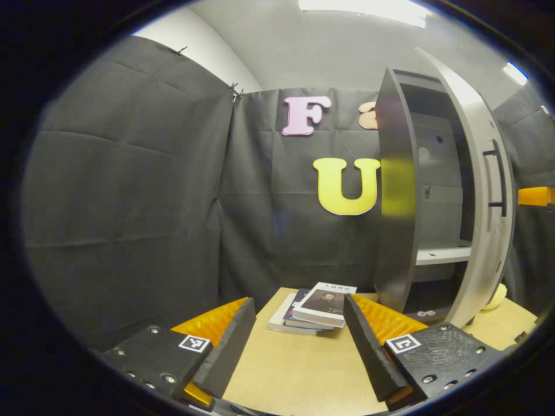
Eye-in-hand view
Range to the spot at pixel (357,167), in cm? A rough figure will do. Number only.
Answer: 93
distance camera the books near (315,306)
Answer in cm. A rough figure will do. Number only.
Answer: 56
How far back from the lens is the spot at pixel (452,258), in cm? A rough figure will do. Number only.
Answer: 32
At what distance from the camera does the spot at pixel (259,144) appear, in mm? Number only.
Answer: 1093
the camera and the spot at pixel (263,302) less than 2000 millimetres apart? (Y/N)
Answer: Y
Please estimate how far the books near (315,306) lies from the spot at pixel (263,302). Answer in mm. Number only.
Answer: 585
